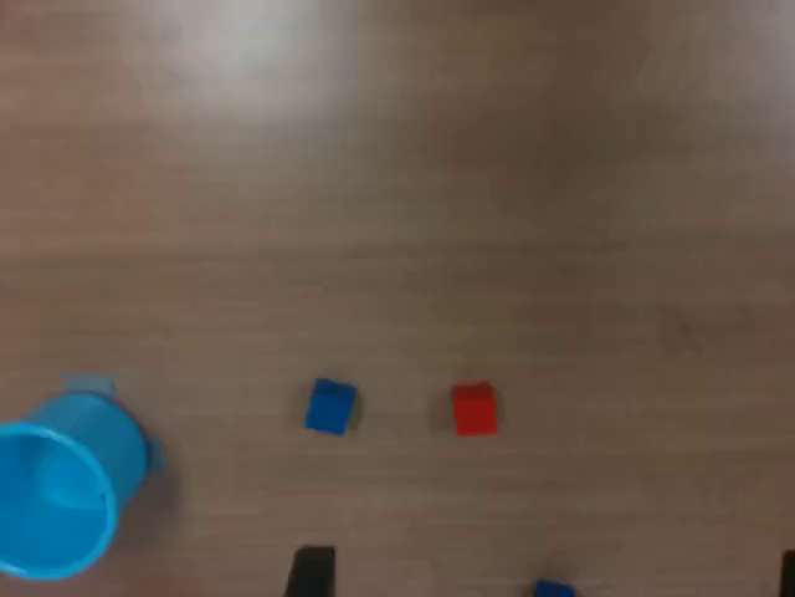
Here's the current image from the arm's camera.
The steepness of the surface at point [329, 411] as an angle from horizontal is 14 degrees.
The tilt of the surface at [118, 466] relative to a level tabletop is 82 degrees.
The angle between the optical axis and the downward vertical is 14 degrees.
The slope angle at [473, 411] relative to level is 5 degrees.
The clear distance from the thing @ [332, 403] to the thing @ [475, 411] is 6 centimeters.
